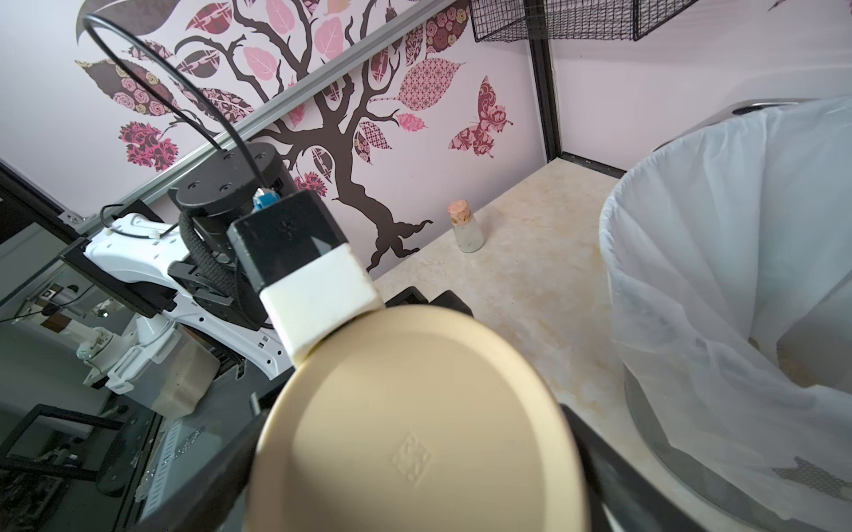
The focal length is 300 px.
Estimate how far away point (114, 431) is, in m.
1.214
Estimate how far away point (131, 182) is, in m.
0.566
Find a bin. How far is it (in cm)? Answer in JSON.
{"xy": [691, 275], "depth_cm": 29.4}
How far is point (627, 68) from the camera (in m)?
0.568
